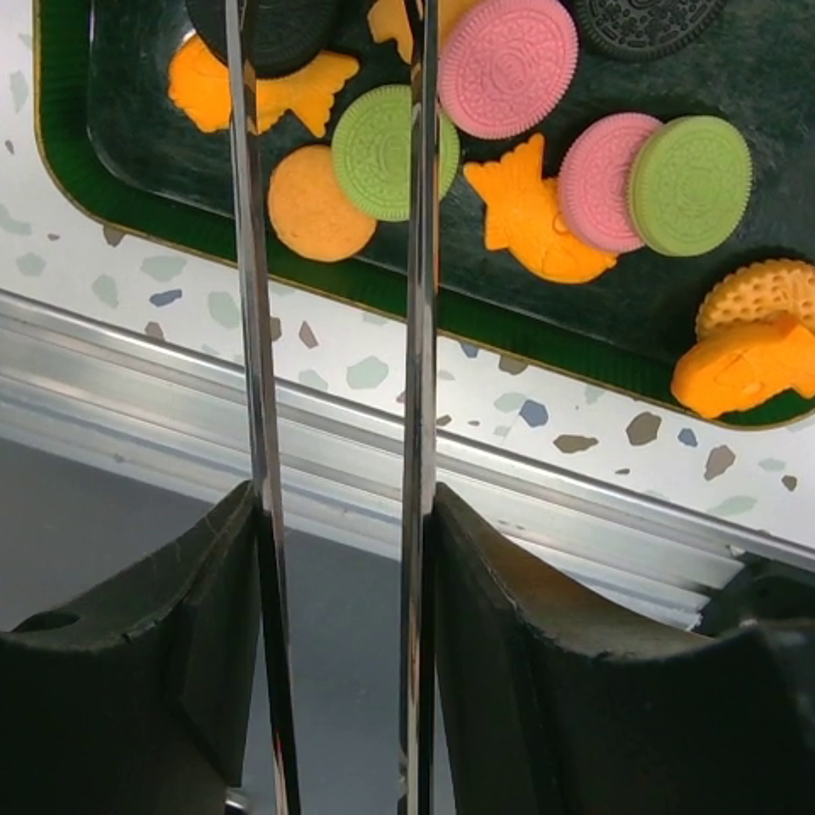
Question: For alignment with the dark tray at pixel (788, 68), would you move the gripper left or right? Use a full sentence.
Answer: With respect to the fingers, the dark tray at pixel (788, 68) is located on the right.

Question: For alignment with the dark round at pixel (627, 29), would you move the gripper left or right? Use a full sentence.
Answer: With respect to the fingers, the dark round at pixel (627, 29) is located on the right.

Question: For alignment with the orange cookie at pixel (316, 221), would you move the gripper left or right? Use a full sentence.
Answer: With respect to the fingers, the orange cookie at pixel (316, 221) is located on the left.

